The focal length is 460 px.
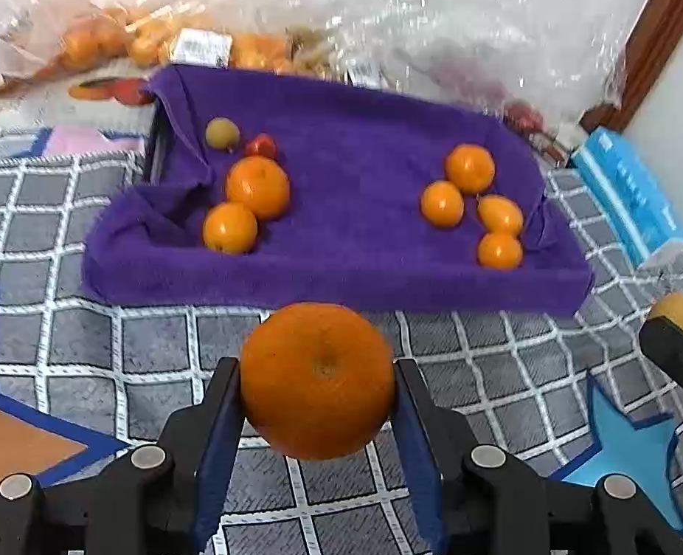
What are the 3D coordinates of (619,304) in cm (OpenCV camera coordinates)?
(25.2, 2.7, 35.5)

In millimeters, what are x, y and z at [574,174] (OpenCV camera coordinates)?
(266, -113, 460)

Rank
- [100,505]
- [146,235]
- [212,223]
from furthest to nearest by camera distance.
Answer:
[212,223] > [146,235] > [100,505]

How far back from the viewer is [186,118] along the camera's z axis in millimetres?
306

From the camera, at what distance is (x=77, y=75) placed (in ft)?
1.10

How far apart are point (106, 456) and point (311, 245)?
0.18m

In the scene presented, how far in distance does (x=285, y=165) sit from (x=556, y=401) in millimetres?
259

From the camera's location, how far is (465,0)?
1.151 feet

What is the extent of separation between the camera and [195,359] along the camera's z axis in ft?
0.74

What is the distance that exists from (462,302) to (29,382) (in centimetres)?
26.0

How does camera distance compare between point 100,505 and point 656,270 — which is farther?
point 656,270

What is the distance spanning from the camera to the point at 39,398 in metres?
0.18

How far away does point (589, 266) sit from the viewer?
12.70 inches

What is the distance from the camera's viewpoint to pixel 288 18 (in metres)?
0.39

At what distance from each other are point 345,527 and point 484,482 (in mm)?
145

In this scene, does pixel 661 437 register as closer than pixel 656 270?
Yes

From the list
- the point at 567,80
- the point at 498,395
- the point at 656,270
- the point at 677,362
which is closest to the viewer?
the point at 677,362

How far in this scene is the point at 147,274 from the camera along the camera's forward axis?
0.713 ft

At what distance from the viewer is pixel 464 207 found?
14.35 inches

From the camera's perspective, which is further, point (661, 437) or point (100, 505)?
point (661, 437)

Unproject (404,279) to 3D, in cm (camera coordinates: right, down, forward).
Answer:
(3.7, 0.1, 26.5)

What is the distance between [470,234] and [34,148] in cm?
34.1

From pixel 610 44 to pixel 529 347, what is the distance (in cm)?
44.7
